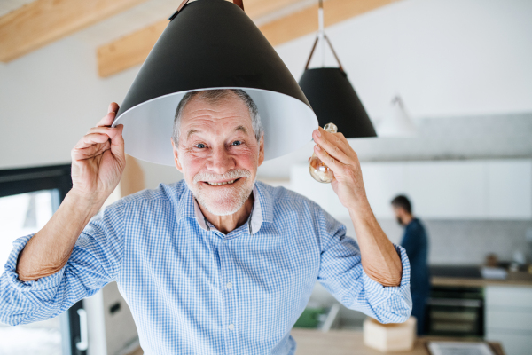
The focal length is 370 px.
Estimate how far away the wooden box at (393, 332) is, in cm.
248.6
